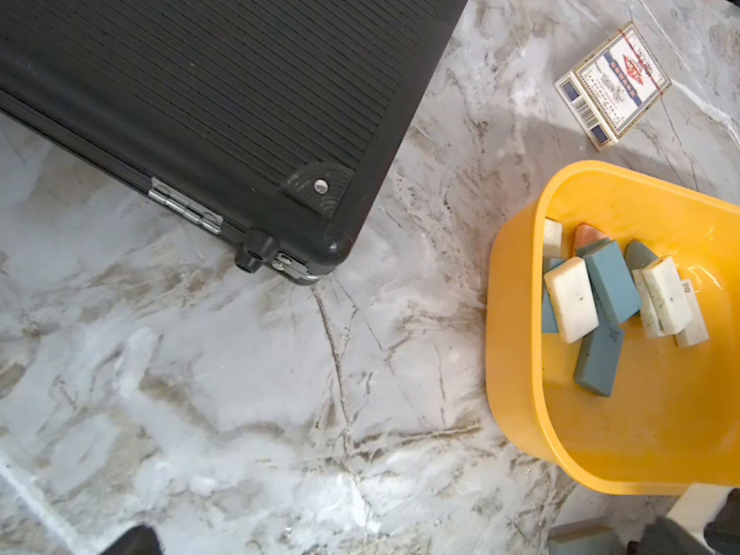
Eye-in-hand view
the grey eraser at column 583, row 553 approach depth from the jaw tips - 0.125 meters.
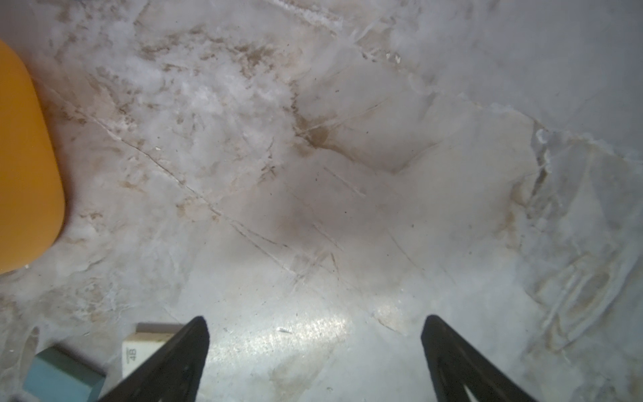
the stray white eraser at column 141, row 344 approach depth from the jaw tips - 0.025 meters.
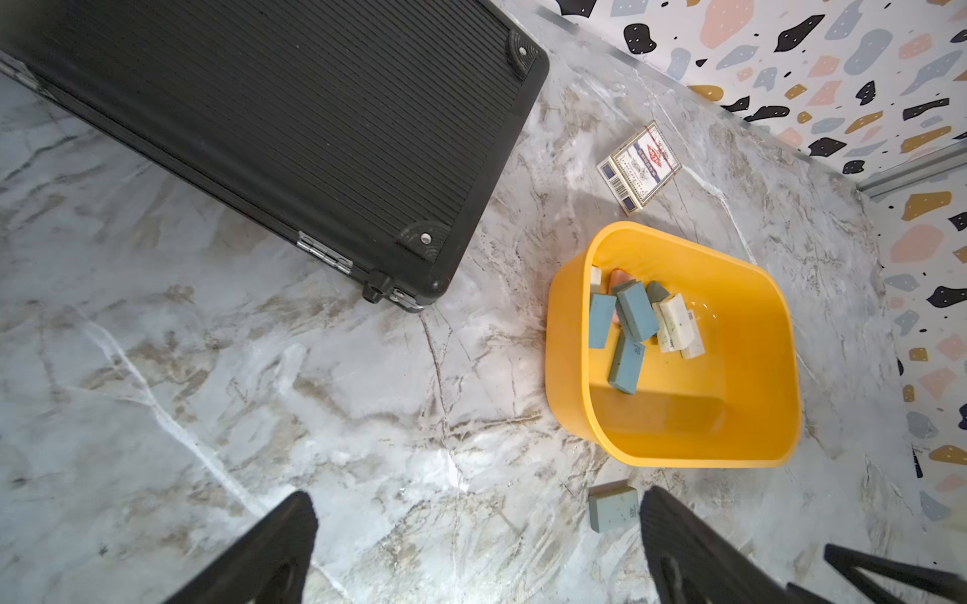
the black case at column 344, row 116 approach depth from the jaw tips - 0.152 meters.
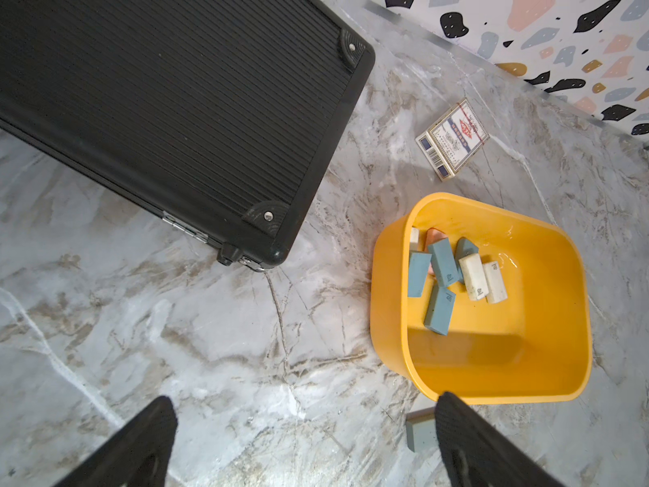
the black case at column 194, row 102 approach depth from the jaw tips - 0.140 meters.
